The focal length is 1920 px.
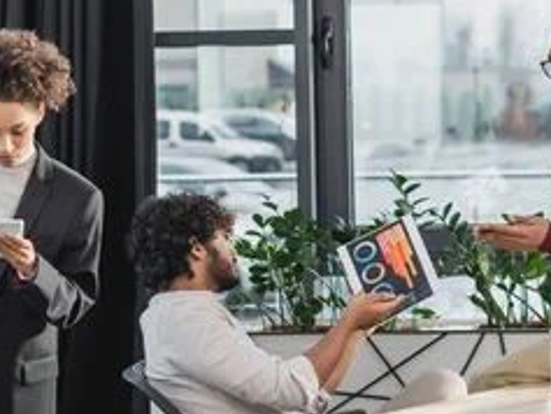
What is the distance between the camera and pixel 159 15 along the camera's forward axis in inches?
218

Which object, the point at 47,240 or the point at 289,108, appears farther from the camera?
the point at 289,108

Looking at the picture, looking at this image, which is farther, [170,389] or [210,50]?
[210,50]

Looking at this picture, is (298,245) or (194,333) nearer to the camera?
(194,333)

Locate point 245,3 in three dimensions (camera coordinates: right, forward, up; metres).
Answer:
(-0.09, 5.49, 0.58)

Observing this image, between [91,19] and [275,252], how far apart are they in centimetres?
87

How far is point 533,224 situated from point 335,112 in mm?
1661

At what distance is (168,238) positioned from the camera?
3519mm

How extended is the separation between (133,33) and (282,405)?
7.01 ft

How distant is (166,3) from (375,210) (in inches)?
33.0

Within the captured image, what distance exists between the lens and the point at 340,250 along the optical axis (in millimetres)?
3571

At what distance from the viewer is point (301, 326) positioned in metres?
5.05

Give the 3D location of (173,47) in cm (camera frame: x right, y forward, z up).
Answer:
(-29, 552, 45)

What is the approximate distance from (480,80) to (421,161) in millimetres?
286

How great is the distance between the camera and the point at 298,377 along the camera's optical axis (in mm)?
3486

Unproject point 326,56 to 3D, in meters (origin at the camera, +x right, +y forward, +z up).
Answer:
(0.14, 5.41, 0.42)

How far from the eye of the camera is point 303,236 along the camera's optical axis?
198 inches

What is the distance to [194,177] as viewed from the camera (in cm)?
559

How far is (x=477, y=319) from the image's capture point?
528 cm

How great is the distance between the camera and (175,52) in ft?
18.1

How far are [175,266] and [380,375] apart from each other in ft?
5.03
